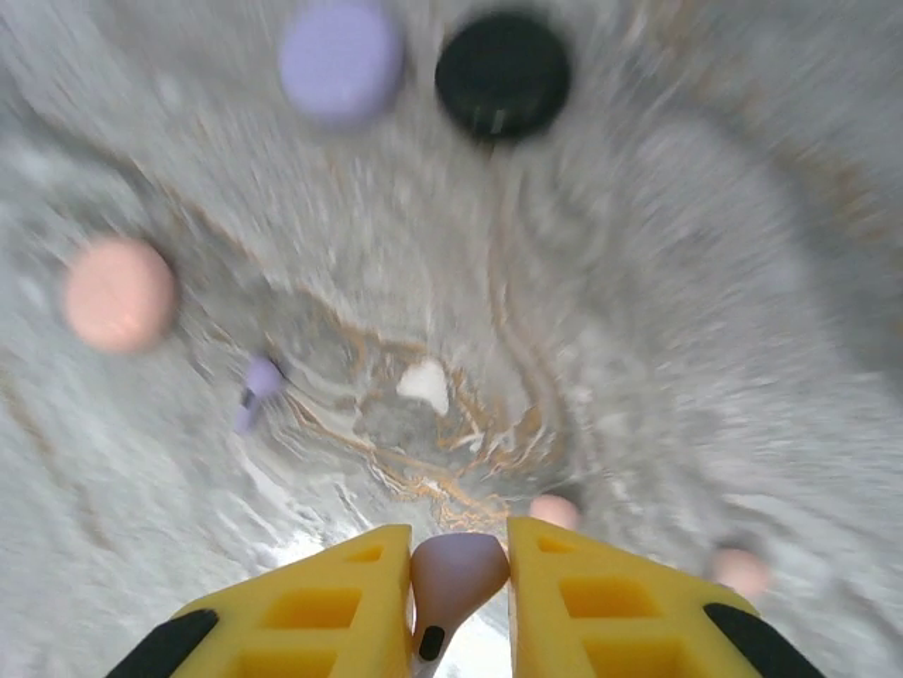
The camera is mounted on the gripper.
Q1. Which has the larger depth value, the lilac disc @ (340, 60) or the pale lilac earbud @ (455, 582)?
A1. the lilac disc

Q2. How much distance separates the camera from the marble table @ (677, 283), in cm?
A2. 18.7 centimetres

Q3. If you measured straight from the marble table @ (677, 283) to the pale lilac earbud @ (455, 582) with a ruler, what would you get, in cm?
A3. 14.1 centimetres

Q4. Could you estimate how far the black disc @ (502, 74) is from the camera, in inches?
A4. 7.4 inches

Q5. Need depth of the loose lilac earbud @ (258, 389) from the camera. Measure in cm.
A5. 21.4 centimetres

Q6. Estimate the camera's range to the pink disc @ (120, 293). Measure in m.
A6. 0.224 metres

